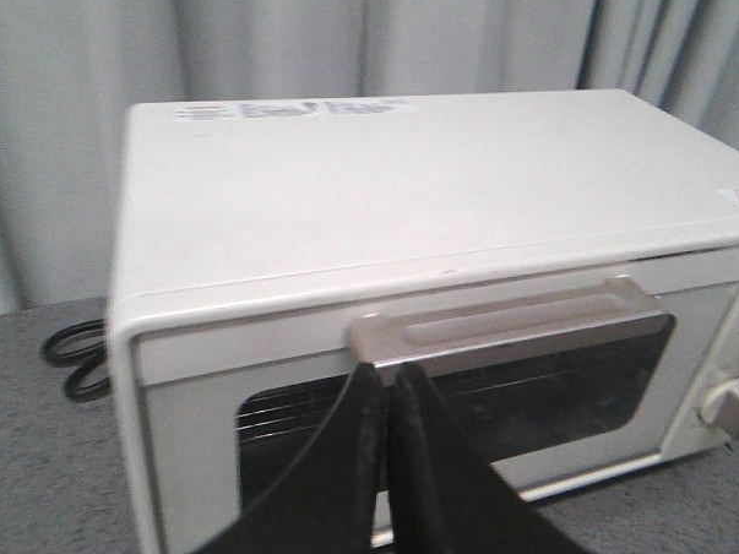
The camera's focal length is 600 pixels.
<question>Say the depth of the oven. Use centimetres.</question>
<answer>about 25.8 cm</answer>
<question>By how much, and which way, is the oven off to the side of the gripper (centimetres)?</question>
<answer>right: 7.7 cm</answer>
